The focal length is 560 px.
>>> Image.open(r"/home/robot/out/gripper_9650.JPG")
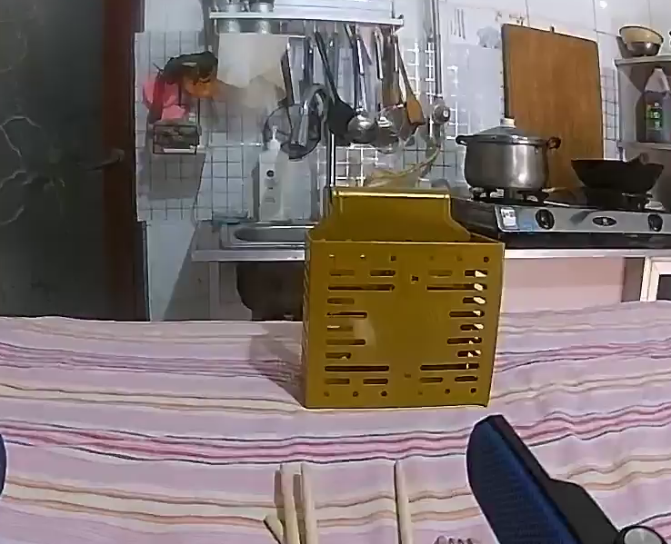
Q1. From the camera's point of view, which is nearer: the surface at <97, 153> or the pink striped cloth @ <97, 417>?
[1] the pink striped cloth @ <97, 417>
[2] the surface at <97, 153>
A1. [1] the pink striped cloth @ <97, 417>

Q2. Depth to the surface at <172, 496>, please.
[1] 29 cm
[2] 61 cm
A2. [1] 29 cm

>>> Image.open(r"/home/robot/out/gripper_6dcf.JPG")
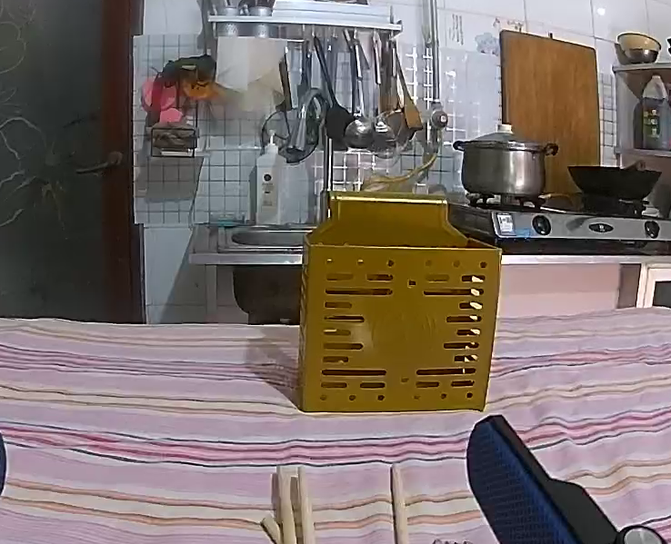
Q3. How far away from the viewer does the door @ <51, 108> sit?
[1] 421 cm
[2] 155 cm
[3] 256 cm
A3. [2] 155 cm

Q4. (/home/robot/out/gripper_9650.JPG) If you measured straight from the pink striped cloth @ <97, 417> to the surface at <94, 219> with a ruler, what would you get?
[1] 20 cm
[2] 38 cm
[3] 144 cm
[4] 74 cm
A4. [3] 144 cm

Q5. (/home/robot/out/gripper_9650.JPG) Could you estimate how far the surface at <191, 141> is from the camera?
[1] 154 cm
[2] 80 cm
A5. [1] 154 cm

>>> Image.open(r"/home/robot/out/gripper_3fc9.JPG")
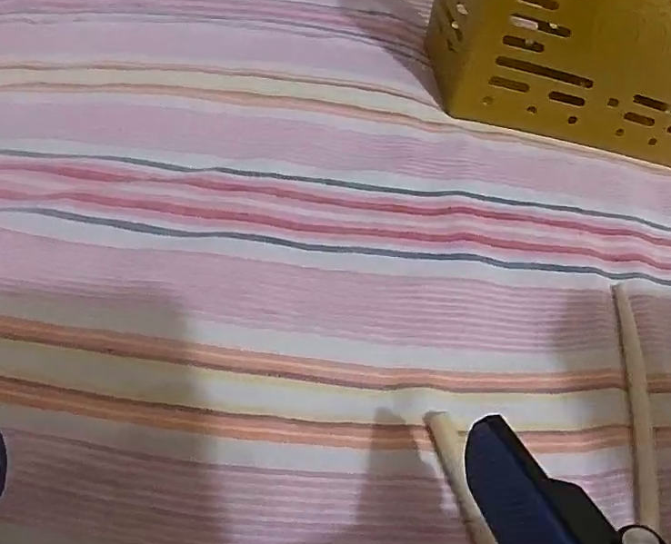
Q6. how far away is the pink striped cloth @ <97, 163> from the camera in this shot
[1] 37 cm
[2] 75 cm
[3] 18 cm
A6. [3] 18 cm

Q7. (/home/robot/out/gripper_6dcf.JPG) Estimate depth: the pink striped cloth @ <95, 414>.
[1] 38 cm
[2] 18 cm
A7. [1] 38 cm

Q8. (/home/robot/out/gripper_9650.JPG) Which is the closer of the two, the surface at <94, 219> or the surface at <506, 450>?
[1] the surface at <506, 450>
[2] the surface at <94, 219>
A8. [1] the surface at <506, 450>

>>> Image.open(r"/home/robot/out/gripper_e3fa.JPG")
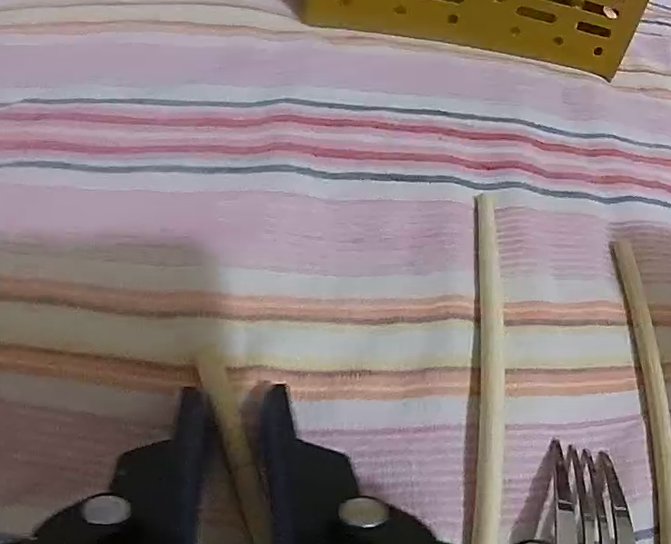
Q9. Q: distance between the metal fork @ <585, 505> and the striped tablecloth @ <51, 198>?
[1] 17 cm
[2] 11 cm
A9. [1] 17 cm

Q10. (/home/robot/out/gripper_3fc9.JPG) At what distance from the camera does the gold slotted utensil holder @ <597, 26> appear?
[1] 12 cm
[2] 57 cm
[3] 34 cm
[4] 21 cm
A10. [4] 21 cm

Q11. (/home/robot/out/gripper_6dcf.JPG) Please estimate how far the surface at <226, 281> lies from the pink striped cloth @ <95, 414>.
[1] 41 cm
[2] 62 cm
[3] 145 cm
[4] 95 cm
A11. [4] 95 cm

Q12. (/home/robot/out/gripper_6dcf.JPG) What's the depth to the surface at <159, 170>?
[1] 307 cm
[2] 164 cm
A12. [2] 164 cm

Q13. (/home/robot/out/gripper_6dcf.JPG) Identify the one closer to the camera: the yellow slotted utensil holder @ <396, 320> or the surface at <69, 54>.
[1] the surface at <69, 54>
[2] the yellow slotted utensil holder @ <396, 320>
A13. [2] the yellow slotted utensil holder @ <396, 320>

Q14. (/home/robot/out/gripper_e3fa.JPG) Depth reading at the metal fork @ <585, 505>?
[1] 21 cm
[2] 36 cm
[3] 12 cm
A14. [3] 12 cm

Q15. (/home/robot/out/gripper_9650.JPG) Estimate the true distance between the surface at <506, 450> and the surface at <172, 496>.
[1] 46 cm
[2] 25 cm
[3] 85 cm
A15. [2] 25 cm

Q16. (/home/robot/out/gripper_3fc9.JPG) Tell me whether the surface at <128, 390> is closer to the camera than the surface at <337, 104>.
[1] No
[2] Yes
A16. [2] Yes

